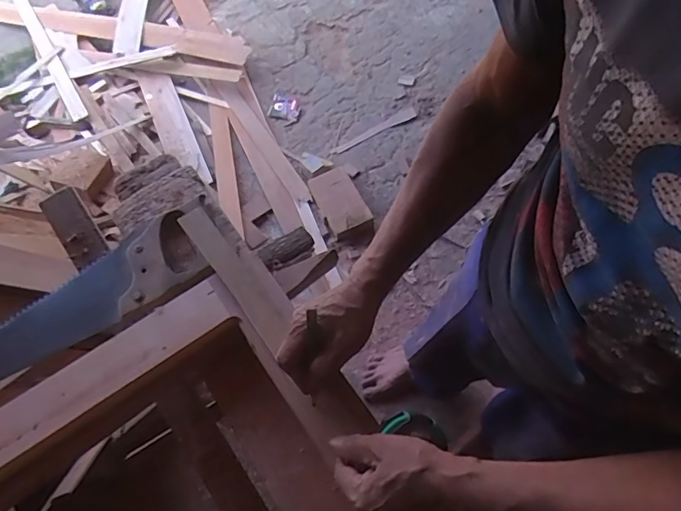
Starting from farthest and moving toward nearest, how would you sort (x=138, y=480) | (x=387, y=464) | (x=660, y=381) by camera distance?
(x=138, y=480) > (x=387, y=464) > (x=660, y=381)

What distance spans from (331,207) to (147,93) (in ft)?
2.60

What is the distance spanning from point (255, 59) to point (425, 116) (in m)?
0.63

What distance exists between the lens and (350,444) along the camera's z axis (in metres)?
0.50

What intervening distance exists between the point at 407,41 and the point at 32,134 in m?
1.30

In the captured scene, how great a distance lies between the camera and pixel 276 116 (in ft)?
5.54

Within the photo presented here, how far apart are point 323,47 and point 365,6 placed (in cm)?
24.6

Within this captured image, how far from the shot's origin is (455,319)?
2.127 ft

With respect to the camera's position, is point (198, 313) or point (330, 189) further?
point (330, 189)

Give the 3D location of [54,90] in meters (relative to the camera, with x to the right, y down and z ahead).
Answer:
(-0.990, -0.572, 1.753)

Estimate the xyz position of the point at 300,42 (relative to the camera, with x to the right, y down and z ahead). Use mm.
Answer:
(-144, -775, 1829)

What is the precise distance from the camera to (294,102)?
171.0cm

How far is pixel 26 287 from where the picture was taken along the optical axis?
1020 millimetres

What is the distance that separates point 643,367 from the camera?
33.8 cm

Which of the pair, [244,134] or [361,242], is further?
[244,134]

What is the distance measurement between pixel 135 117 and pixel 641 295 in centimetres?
165.8

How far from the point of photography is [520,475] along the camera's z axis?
0.40m

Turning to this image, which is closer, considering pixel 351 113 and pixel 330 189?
pixel 330 189

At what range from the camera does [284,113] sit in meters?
1.69

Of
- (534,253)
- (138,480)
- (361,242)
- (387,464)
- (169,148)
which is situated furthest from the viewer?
(169,148)

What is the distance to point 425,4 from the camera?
1.85 meters

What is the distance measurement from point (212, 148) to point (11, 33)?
43.52 inches

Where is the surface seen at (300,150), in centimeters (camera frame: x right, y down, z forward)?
(-13.0, -33.9, 162.7)
